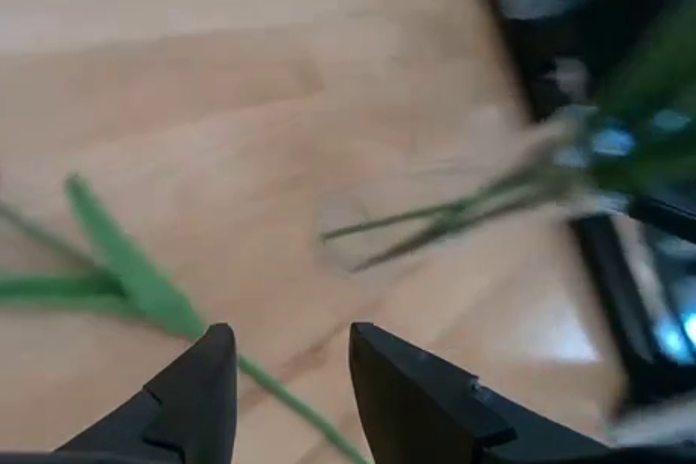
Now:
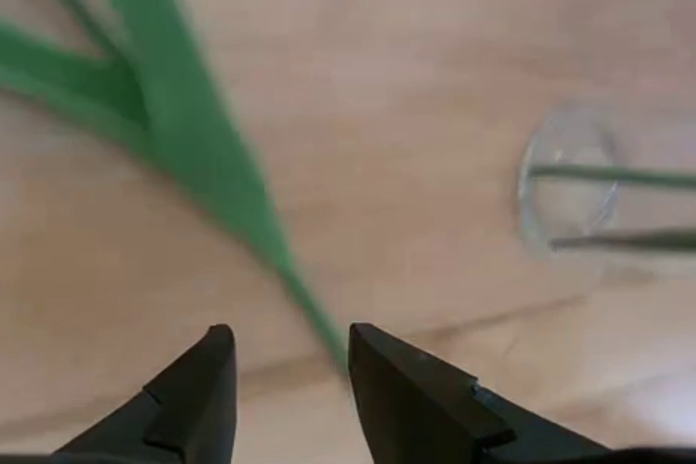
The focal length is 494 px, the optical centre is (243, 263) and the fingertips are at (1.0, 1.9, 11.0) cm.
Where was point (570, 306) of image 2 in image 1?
[380, 301]
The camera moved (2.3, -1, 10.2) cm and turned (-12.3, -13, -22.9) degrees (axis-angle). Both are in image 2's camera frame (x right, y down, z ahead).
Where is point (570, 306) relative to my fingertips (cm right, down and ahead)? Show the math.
In image 1: (380, 301)
Lens distortion: small
With the camera's turn undone = (380, 301) rotated by (12.3, 13, 22.9) degrees = (500, 274)
Shift in x = 500 − 570 = -70 px
Pixels from centre = 500 − 243 = 257 px
Depth = (focal length × move right − pixels from centre × move ahead) ÷ shift = (494 × 2.3 − 257 × 10.2) ÷ (-70) = (1136.2 − 2621.4) ÷ (-70) = -1485.2 ÷ (-70) = 21.2 cm
Right of the camera = (x − centre x) × depth ÷ focal length = (570 − 243) × 21.2 ÷ 494 = 14.0 cm
Down from the camera = (y − centre y) × depth ÷ focal length = (306 − 263) × 21.2 ÷ 494 = 1.8 cm
Offset = (right, down, depth) − fingertips = (14.0, 1.8, 21.2) − (1.0, 1.9, 11.0) = (13.0, -0.1, 10.2) cm
Would the fingertips close on that exact spot? no
